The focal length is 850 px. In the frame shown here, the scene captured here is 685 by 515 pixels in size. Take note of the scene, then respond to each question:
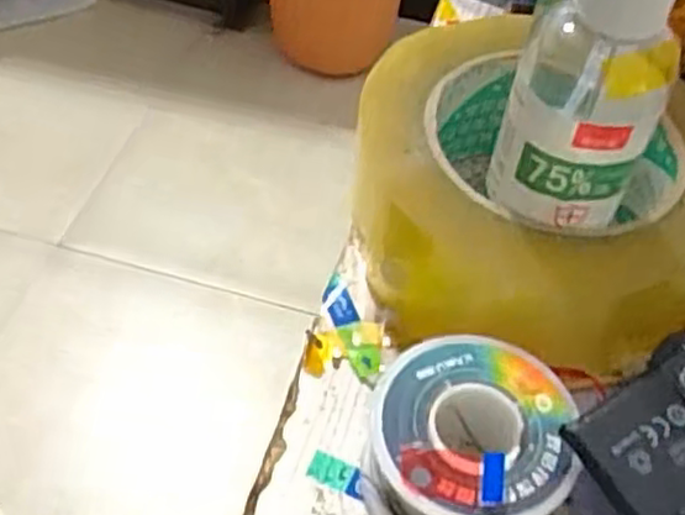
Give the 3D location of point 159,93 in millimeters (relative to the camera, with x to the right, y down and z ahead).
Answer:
(-322, -290, 1523)

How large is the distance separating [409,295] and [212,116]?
1289 mm

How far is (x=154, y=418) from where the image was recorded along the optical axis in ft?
3.669

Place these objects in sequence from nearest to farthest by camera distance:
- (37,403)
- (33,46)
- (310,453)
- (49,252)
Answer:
(310,453) < (37,403) < (49,252) < (33,46)

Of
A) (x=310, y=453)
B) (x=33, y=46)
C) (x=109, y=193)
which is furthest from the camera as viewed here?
(x=33, y=46)

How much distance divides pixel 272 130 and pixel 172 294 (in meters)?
0.421

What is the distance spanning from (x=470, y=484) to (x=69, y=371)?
3.332 ft

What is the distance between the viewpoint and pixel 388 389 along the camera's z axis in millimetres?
219

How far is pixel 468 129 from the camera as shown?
12.09 inches

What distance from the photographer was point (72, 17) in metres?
1.536

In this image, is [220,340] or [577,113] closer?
[577,113]

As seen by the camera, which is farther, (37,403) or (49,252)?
(49,252)

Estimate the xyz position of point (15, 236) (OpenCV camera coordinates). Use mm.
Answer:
(-465, -30, 1234)

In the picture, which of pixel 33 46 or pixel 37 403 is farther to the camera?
pixel 33 46

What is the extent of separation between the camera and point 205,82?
1526 millimetres

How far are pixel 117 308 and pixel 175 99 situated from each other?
484 mm

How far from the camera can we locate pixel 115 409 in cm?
111.8

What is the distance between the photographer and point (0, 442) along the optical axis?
3.545 feet

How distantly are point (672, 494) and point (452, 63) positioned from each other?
154 mm

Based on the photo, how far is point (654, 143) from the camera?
0.901 ft

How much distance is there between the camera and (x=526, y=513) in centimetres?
19.9

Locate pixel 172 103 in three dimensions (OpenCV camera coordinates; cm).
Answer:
(-30.0, -27.2, 151.8)

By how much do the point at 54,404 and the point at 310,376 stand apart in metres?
0.946
